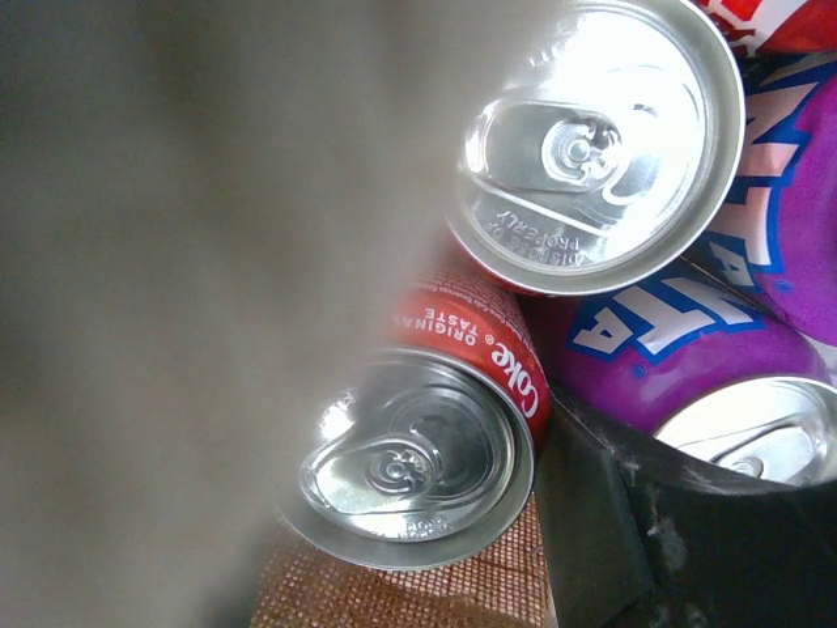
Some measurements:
1. I wonder which is closer to the gripper fingertips, the purple Fanta can near (772, 238) or the red cola can near (461, 406).
the red cola can
